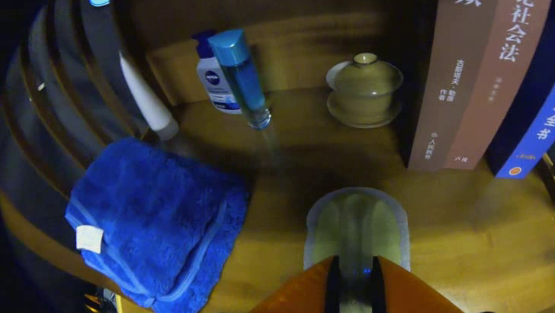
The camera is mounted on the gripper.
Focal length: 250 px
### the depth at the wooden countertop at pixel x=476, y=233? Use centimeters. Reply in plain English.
Looking through the camera, the wooden countertop at pixel x=476, y=233 is about 15.0 cm away.

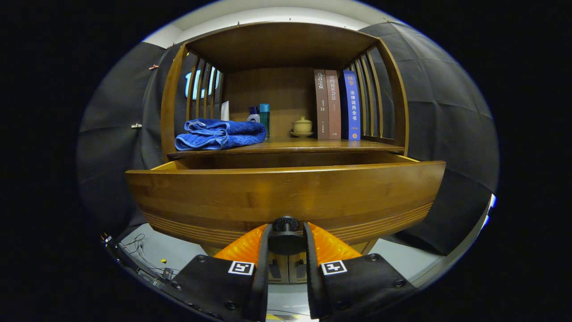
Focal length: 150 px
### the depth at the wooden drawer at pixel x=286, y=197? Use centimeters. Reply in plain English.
Looking through the camera, the wooden drawer at pixel x=286, y=197 is about 13.5 cm away.

